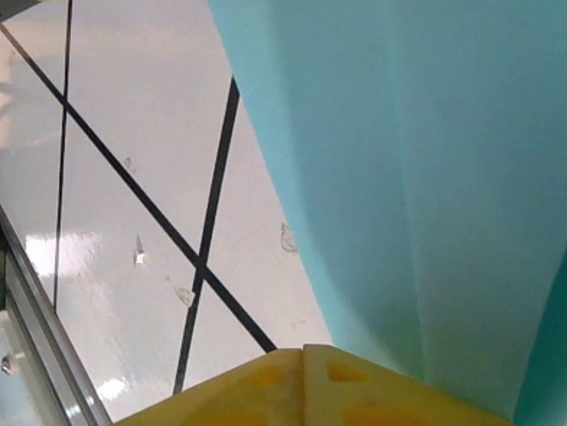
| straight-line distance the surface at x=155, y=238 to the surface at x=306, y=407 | 9.8 centimetres |
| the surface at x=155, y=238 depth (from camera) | 16.1 centimetres |
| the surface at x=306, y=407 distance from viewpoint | 7.2 centimetres |
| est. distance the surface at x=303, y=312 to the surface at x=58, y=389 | 19.6 centimetres |
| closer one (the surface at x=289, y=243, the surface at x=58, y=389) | the surface at x=289, y=243 |
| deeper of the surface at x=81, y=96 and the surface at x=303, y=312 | the surface at x=81, y=96 |
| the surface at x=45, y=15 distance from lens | 20.6 centimetres |
